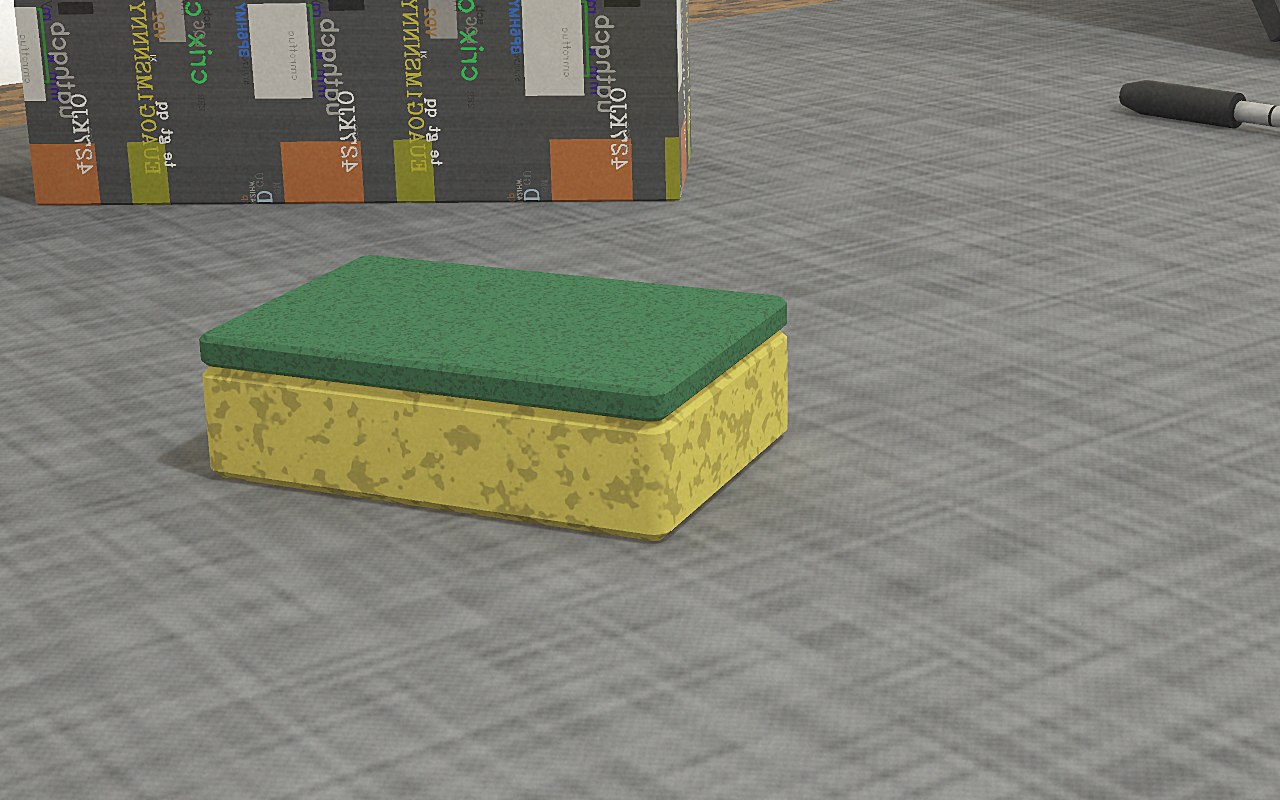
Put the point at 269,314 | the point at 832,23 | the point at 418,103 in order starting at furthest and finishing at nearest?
the point at 832,23 > the point at 418,103 > the point at 269,314

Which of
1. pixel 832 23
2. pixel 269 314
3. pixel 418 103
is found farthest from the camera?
pixel 832 23

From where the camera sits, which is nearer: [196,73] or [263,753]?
[263,753]

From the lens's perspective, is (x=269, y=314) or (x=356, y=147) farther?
(x=356, y=147)

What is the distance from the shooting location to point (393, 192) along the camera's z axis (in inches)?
25.72

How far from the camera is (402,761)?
0.338 m

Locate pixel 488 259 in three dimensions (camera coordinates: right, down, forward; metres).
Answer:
(-0.038, -0.036, 0.596)

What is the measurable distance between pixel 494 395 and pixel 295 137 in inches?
9.98

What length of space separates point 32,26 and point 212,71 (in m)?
0.051

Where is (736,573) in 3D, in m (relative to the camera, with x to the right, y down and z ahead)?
(0.016, 0.030, 0.400)

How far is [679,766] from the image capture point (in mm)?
335

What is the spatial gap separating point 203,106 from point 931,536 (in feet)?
1.016

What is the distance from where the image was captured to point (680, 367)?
0.416 meters

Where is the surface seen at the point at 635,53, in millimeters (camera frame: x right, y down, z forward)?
(-1, -94, 636)

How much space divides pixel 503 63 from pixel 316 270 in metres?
0.088

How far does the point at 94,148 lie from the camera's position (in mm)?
656

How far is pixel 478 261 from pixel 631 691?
0.829 ft

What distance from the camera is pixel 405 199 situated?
654mm

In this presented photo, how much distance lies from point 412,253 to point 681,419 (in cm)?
20.6

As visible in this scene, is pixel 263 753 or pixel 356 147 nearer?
pixel 263 753

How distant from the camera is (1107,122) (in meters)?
0.730

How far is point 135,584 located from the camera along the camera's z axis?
40.3 cm

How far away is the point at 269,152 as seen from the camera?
2.140 ft
